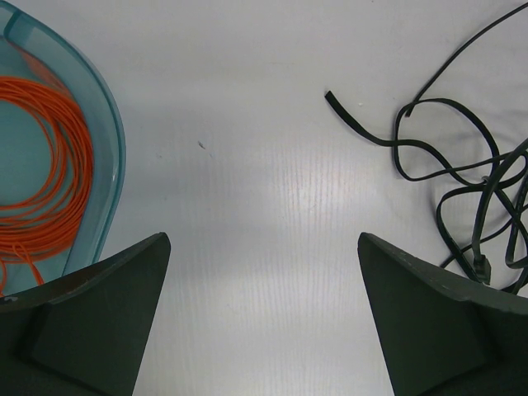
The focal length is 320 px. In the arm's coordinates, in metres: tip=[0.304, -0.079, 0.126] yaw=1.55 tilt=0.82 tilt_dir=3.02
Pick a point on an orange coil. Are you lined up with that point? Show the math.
Orange coil: pixel (41, 231)
Spot straight below the gripper: (249, 214)
Offset right in the picture ≈ -0.157 m
Offset up in the picture ≈ -0.011 m
Picture right, in the arm's axes = (cos(yaw), sin(yaw)) = (cos(1.55), sin(1.55)) = (0.021, 1.000)
Picture up, in the arm's axes = (-sin(yaw), cos(yaw)) = (-1.000, 0.021)
Move = offset right × picture right + offset up × picture up = -0.157 × (0.021, 1.000) + (-0.011) × (-1.000, 0.021) = (0.008, -0.157) m
Target = tip + move = (0.304, -0.079) + (0.008, -0.157) = (0.312, -0.236) m
Length of the move = √(0.008² + (-0.157)²) = 0.157 m
Lined up (within 0.02 m)? 0.157 ≥ 0.02, so no
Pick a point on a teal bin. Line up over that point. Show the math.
Teal bin: pixel (34, 53)
Spot straight below the gripper: (249, 214)
Offset right in the picture ≈ -0.115 m
Offset up in the picture ≈ 0.092 m
Picture right, in the arm's axes = (cos(yaw), sin(yaw)) = (cos(1.55), sin(1.55)) = (0.021, 1.000)
Picture up, in the arm's axes = (-sin(yaw), cos(yaw)) = (-1.000, 0.021)
Move = offset right × picture right + offset up × picture up = -0.115 × (0.021, 1.000) + 0.092 × (-1.000, 0.021) = (-0.094, -0.113) m
Target = tip + move = (0.304, -0.079) + (-0.094, -0.113) = (0.210, -0.192) m
Length of the move = √((-0.094)² + (-0.113)²) = 0.147 m
Lined up before the move (within 0.02 m)? 0.147 ≥ 0.02, so no
